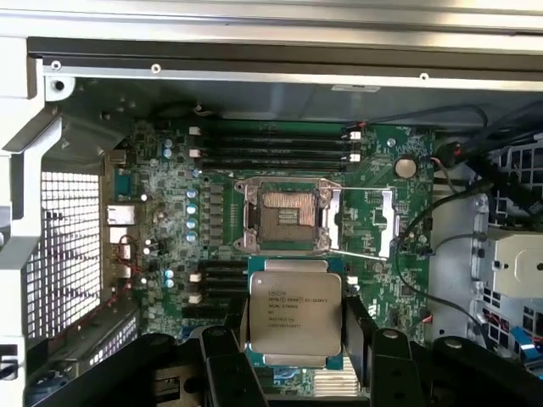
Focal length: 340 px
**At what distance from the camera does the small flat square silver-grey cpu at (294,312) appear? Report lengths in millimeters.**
Maybe 141 millimeters.

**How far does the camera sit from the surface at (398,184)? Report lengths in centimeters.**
Around 32.9 centimeters.

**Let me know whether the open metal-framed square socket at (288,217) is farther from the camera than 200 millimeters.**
Yes

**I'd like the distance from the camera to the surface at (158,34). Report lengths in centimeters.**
Roughly 16.7 centimeters.

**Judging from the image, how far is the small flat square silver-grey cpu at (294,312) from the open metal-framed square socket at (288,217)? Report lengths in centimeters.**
~18.4 centimeters

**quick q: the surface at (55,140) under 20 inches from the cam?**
Yes

